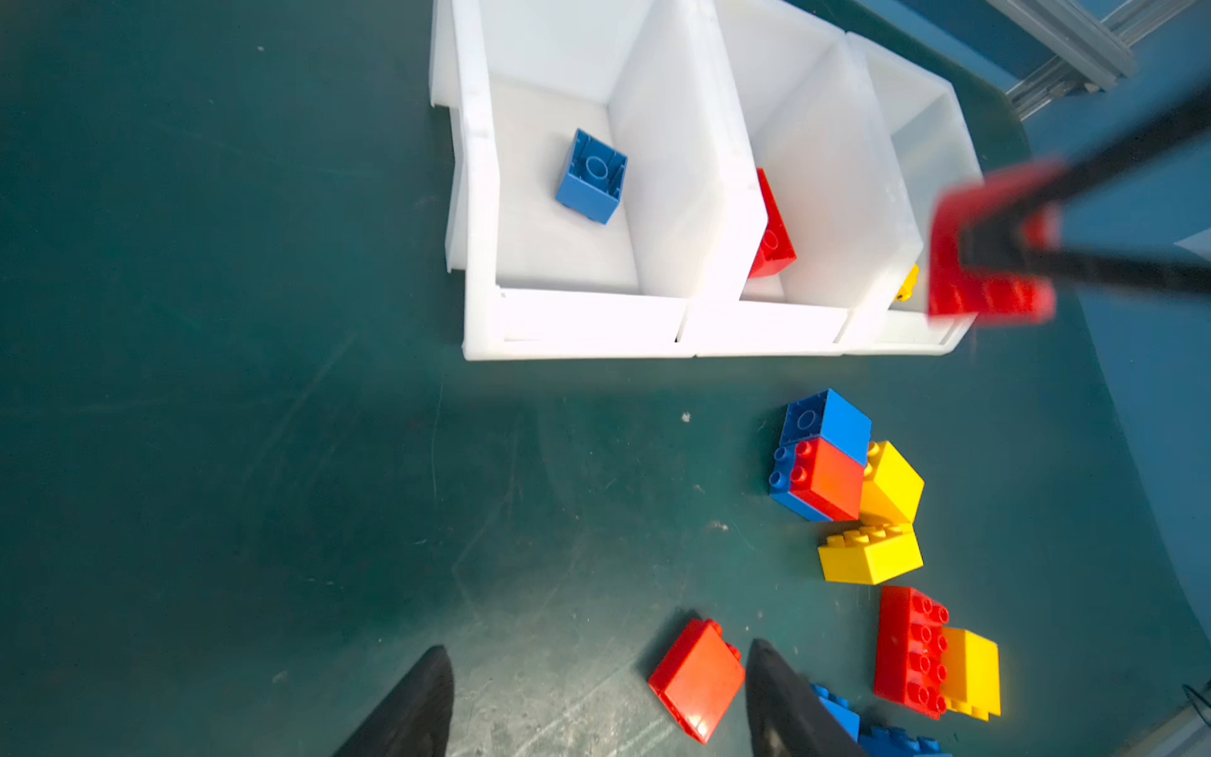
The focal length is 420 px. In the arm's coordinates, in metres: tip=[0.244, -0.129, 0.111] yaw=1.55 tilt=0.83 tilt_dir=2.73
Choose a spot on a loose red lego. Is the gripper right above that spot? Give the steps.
Loose red lego: pixel (697, 679)
Where the gripper would land: (501, 591)
Error right in the image ≈ 0.092 m
Error up in the image ≈ -0.039 m
Image right, in the arm's axes = (cos(yaw), sin(yaw)) = (cos(1.55), sin(1.55)) = (0.021, 1.000)
Image up, in the arm's axes = (-sin(yaw), cos(yaw)) = (-1.000, 0.021)
Move = error right * image right + error up * image up = 0.092 * (0.021, 1.000) + (-0.039) * (-1.000, 0.021) = (0.041, 0.091) m
New position = tip + move = (0.244, -0.129) + (0.041, 0.091) = (0.285, -0.038) m
Length of the move = sqrt(0.041^2 + 0.091^2) = 0.100 m
Lined up (within 0.02 m)? 0.100 >= 0.02, so no
